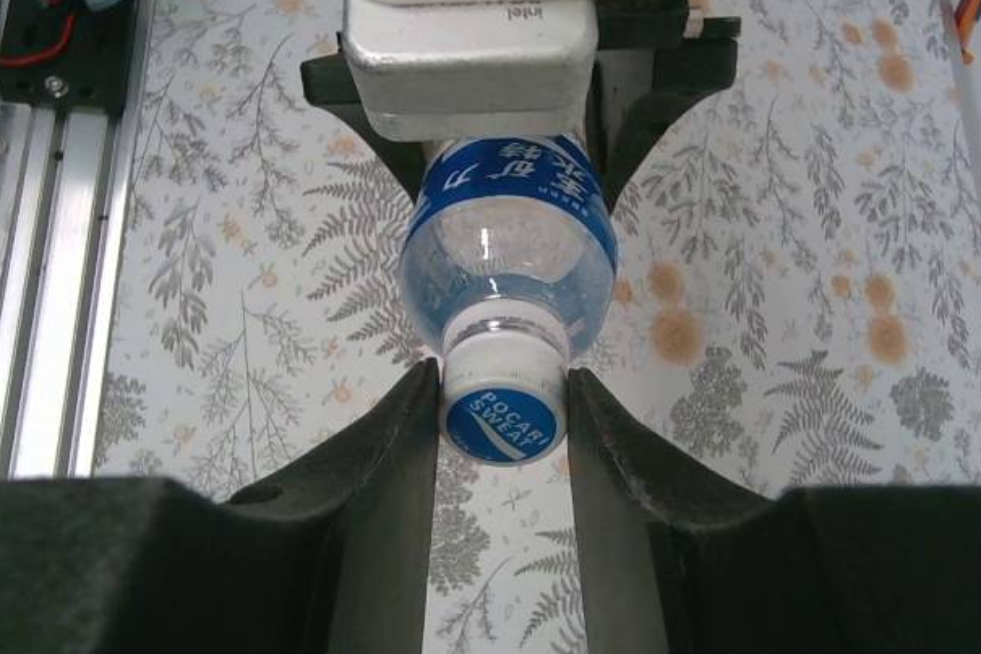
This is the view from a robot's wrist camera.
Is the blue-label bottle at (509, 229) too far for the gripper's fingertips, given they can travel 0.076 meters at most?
No.

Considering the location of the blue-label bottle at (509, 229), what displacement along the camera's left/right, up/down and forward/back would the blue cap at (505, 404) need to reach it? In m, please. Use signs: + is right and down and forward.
0.001, -0.041, 0.027

